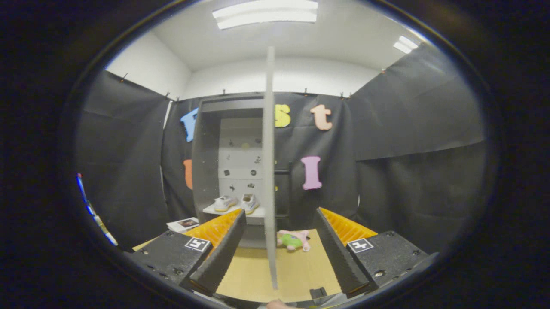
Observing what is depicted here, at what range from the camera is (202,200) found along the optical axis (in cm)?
61.4

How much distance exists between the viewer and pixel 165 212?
0.891 meters

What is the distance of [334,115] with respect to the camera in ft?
3.708

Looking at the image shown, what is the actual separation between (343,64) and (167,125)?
2.660 m

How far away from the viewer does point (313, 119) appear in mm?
1136

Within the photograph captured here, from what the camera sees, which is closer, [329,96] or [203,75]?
[329,96]

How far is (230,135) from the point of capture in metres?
0.869

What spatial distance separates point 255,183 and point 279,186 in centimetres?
30.2

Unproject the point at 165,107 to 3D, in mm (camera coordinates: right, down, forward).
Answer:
(-1149, -604, 967)

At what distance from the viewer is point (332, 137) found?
1110 mm

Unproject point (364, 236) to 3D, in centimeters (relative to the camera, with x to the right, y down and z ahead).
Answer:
(6.7, 6.9, 7.9)

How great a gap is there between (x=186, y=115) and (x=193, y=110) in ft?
0.307

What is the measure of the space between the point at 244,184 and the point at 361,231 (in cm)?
81.3

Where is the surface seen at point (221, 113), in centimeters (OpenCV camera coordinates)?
(-30.8, -28.8, 66.9)

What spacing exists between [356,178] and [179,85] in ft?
8.862

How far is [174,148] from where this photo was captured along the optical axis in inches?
40.06

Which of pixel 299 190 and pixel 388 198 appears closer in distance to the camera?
pixel 388 198

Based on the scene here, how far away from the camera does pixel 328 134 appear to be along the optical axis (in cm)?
112.2

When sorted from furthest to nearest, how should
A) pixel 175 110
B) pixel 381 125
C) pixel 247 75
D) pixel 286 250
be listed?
pixel 247 75 → pixel 175 110 → pixel 381 125 → pixel 286 250

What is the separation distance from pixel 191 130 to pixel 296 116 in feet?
3.129

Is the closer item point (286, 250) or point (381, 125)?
point (286, 250)

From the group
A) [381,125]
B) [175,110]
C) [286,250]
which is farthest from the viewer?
[175,110]

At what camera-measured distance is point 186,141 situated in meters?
1.054
